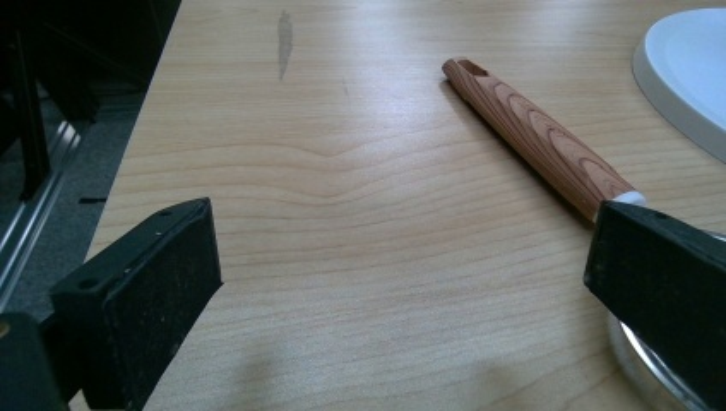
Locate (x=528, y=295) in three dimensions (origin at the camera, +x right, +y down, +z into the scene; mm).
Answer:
(57, 31, 127)

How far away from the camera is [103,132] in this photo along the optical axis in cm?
120.4

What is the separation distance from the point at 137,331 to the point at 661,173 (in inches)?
8.16

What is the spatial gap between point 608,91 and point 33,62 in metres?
1.349

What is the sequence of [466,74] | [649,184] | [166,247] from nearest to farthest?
[166,247]
[649,184]
[466,74]

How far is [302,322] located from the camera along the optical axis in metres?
0.119

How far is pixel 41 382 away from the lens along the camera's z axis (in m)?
0.045

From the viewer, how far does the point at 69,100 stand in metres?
1.132

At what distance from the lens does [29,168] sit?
1021mm

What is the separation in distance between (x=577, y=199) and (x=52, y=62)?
4.515ft

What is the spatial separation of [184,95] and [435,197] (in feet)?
0.469

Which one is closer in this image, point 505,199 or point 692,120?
point 505,199

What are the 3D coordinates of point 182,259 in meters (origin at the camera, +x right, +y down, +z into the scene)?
(-0.037, 0.011, 0.076)

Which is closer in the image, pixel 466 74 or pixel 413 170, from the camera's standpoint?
pixel 413 170

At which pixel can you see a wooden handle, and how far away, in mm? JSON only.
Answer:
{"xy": [540, 136], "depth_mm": 155}

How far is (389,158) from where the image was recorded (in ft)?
0.554

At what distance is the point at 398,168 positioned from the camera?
16.5 centimetres

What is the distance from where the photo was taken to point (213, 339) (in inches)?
4.50
